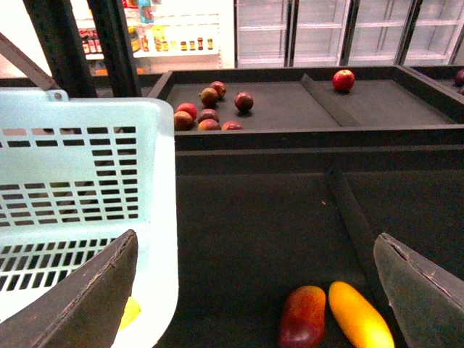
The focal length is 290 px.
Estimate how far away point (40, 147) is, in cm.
34.5
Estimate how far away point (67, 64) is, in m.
0.759
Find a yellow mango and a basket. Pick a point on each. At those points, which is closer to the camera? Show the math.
Yellow mango: pixel (359, 316), depth ~ 43.3 cm
Basket: pixel (86, 181), depth ~ 39.0 cm
Comparison: 39.0 < 43.3
Closer to the camera: basket
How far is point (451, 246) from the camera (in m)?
0.592
